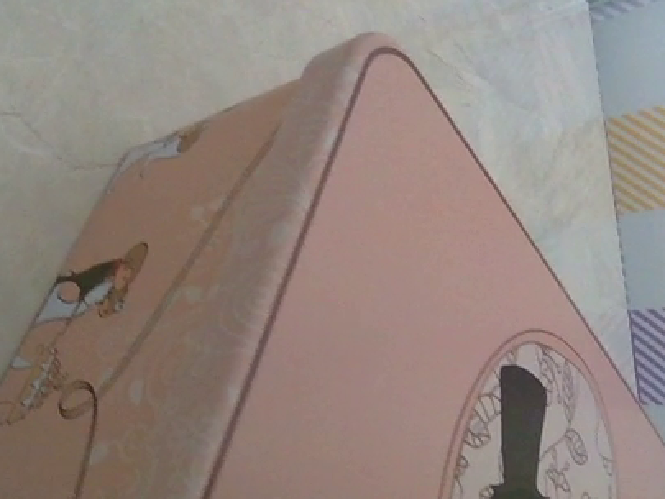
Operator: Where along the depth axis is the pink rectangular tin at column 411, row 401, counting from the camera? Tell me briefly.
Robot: It's 12.2 cm away.
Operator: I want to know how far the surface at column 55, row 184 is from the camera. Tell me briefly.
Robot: Looks like 16.5 cm.
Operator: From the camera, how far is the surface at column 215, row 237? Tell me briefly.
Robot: It's 11.6 cm away.
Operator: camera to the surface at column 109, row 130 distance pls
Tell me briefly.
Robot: It's 18.0 cm away.
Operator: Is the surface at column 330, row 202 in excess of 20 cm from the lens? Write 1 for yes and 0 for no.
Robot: 0
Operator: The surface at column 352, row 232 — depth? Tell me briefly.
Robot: It's about 11.5 cm away.
